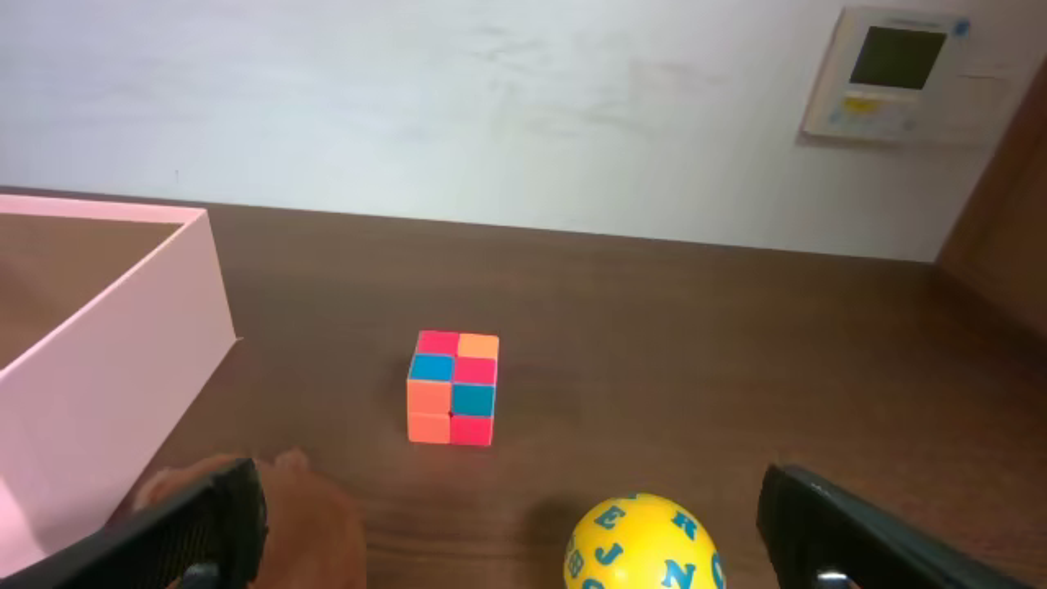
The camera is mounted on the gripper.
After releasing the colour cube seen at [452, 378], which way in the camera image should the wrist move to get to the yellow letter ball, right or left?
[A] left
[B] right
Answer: B
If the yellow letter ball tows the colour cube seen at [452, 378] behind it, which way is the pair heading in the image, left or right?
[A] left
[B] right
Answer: B
